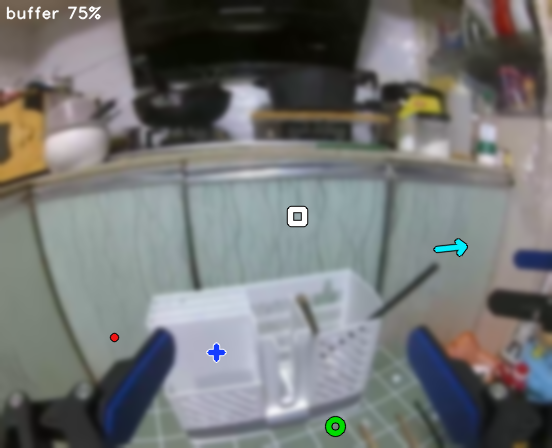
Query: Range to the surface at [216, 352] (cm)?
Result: Approx. 25.6 cm
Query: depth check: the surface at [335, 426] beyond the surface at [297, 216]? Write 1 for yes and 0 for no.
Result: 0
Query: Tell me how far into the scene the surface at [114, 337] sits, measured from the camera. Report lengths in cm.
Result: Approx. 66.2 cm
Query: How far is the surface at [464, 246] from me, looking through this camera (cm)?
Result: Approx. 65.3 cm
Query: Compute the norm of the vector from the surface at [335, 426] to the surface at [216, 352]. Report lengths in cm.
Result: Approx. 19.5 cm
